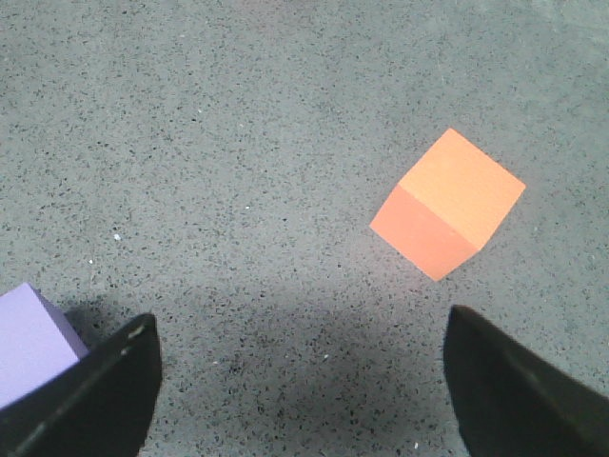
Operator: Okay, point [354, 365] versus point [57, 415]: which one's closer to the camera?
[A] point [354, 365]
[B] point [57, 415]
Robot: [B] point [57, 415]
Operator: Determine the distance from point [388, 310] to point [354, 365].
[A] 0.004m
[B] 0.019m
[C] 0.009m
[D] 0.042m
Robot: [D] 0.042m
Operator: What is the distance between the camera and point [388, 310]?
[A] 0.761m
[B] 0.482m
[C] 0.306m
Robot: [C] 0.306m
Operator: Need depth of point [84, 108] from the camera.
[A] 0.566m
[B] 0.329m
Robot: [B] 0.329m
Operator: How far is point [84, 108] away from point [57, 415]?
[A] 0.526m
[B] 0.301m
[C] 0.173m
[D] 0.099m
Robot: [B] 0.301m
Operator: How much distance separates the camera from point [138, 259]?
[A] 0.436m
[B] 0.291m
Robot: [B] 0.291m
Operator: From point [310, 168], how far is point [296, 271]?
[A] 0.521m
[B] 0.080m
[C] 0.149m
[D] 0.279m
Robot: [B] 0.080m
